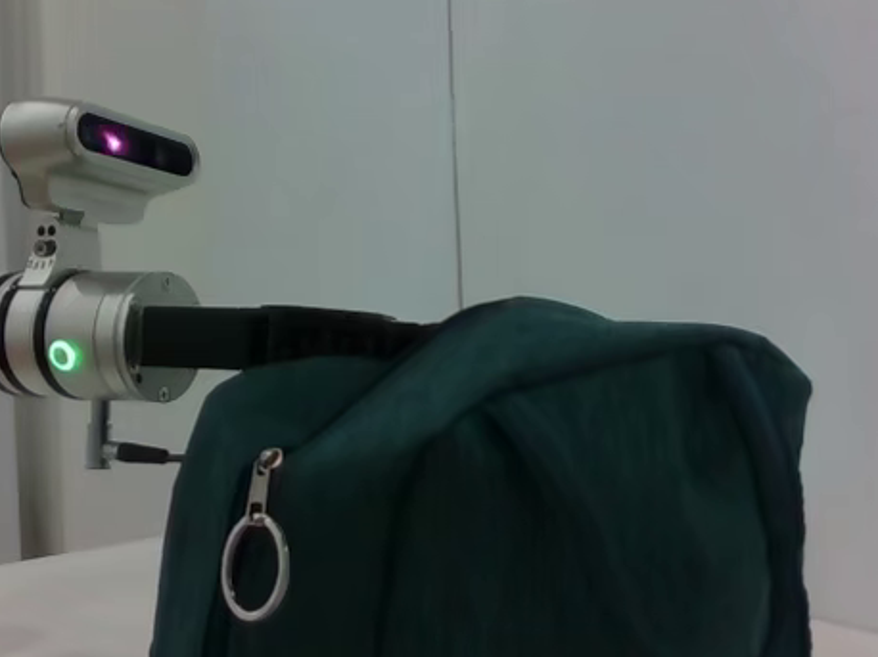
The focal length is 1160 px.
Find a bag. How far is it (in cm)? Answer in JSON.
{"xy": [539, 510], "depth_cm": 35.9}
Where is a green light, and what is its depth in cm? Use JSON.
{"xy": [66, 357], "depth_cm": 48.1}
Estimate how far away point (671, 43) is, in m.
0.729
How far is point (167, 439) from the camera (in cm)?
123.9
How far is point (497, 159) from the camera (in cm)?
84.6
